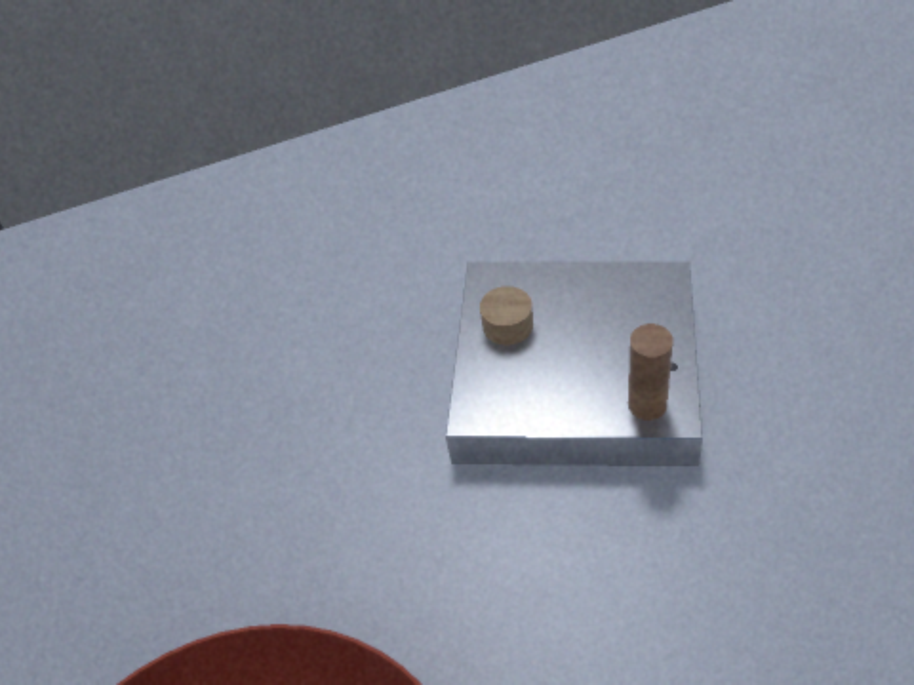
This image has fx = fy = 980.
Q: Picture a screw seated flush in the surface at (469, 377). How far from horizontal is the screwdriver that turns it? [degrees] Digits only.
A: 90
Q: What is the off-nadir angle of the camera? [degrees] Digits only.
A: 40
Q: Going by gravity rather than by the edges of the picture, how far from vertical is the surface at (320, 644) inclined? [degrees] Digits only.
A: 4
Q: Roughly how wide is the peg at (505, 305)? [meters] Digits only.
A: 0.020
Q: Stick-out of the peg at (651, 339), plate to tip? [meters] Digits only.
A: 0.038
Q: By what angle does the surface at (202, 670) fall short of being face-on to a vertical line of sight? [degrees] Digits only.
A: 80
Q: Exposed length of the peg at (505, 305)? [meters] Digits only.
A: 0.012
